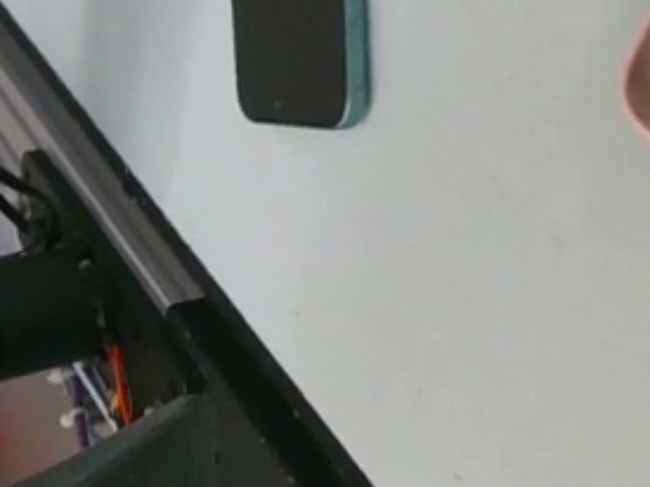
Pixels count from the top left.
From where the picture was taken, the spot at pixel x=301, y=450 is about 421 millimeters away.
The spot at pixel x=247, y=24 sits 371 millimeters from the camera.
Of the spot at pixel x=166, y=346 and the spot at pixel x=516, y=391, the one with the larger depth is the spot at pixel x=166, y=346.
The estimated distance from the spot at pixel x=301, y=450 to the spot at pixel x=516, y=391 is 149 millimeters.
